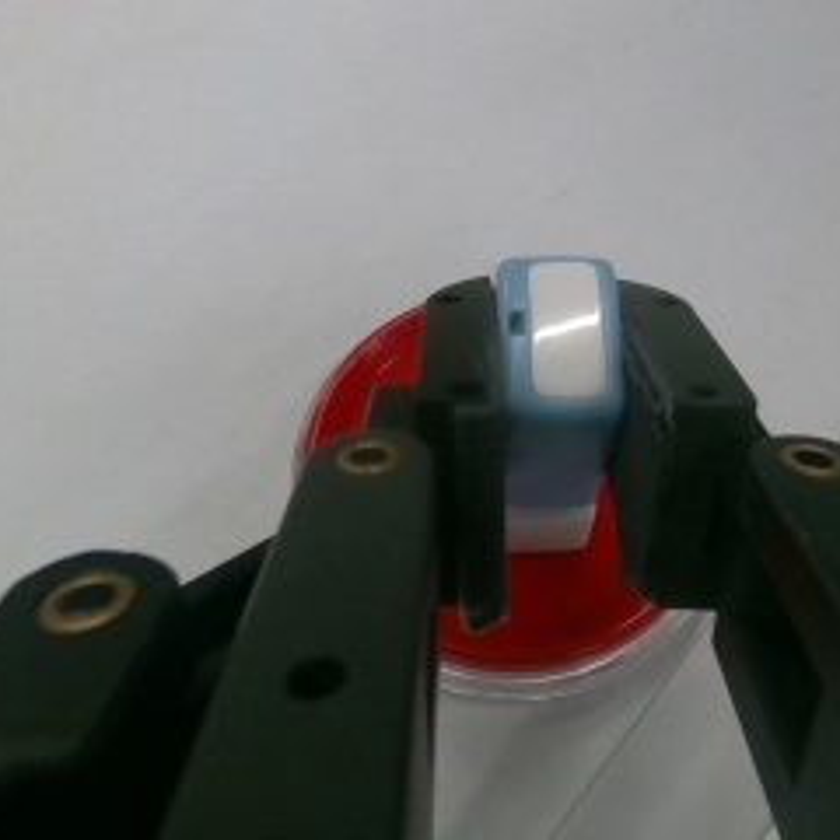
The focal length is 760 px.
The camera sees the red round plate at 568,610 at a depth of 12.2 cm.
